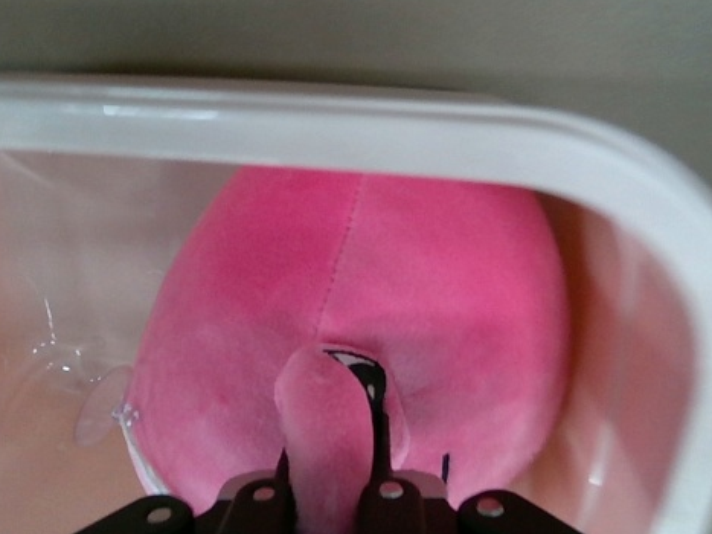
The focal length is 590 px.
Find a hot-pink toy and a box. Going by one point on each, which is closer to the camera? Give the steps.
Hot-pink toy: at (429, 276), depth: about 17.1 cm
Box: at (46, 196), depth: about 29.6 cm
Depths: 17.1 < 29.6
Closer to the camera: hot-pink toy
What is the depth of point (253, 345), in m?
0.156
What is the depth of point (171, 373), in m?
0.163
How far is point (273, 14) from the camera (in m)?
0.247
